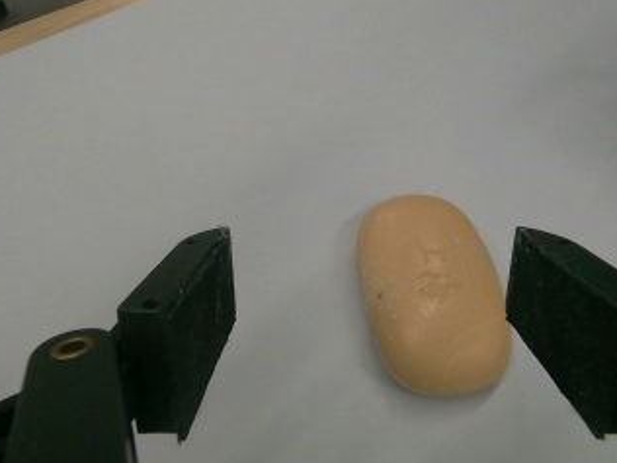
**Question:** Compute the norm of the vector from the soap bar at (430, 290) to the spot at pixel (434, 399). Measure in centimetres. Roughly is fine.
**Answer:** 4

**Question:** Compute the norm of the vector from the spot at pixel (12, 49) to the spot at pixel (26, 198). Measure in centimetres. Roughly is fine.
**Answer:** 18

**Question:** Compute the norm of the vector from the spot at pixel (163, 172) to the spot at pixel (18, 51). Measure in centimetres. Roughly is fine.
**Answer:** 18

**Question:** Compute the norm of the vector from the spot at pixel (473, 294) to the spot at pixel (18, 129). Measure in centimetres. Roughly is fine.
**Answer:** 28

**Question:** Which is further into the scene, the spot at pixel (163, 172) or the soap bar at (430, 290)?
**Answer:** spot at pixel (163, 172)

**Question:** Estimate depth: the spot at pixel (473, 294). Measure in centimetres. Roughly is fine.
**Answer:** 17

